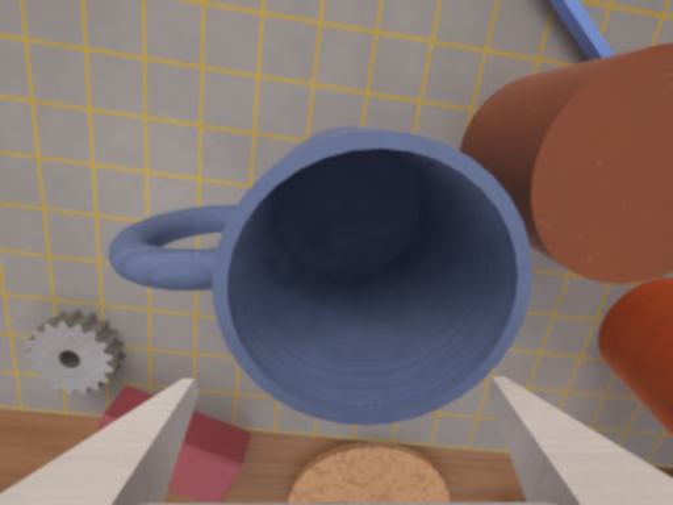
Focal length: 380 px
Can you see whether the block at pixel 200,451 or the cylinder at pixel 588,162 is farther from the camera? the block
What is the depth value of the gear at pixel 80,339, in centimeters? 16 centimeters
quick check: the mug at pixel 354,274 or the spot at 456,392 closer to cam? the spot at 456,392
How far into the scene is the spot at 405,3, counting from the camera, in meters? 0.14 meters
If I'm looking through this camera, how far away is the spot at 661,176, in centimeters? 10 centimeters
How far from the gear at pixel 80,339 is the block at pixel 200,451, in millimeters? 72 millimeters
